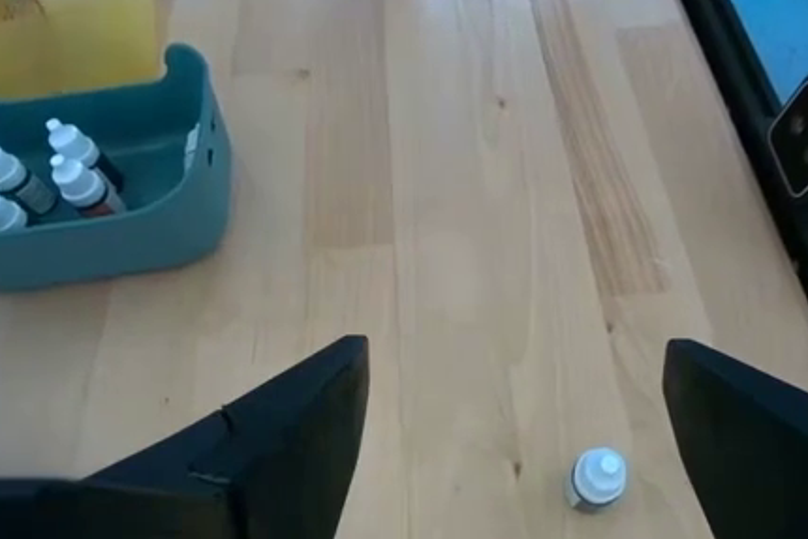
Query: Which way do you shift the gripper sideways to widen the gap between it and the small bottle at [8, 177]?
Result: right
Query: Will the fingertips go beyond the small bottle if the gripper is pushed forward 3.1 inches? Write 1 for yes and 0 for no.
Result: 0
